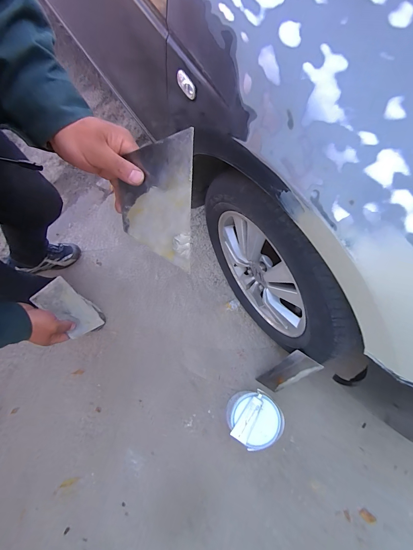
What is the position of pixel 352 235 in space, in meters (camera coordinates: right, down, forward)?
(0.222, -0.060, 0.434)

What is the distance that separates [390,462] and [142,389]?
0.918m

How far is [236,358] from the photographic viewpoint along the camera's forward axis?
3.636ft

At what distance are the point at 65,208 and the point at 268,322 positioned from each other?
3.412 ft

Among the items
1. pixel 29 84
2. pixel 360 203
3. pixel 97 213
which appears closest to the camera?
pixel 29 84

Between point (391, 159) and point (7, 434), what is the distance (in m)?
1.320

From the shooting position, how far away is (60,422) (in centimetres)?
98.9

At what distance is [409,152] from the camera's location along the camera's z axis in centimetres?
37.8

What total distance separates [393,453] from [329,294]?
2.614ft

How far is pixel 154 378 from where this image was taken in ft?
3.517

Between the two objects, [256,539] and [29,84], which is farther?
[256,539]

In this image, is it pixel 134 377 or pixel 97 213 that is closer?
pixel 134 377

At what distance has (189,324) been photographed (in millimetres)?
1147

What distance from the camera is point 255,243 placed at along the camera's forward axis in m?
0.826

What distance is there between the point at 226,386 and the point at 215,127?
87.4 cm

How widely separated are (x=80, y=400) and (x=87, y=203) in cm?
85.7

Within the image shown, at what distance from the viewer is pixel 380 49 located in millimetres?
377

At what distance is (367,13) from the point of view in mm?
375

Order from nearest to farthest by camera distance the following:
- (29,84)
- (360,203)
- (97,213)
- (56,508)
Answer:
(29,84), (360,203), (56,508), (97,213)

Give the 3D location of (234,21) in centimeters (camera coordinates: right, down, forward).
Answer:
(4.5, -41.2, 46.3)

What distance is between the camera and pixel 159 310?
116.1 centimetres

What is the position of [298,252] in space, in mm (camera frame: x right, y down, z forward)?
(215, -52, 665)

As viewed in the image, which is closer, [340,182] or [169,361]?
[340,182]
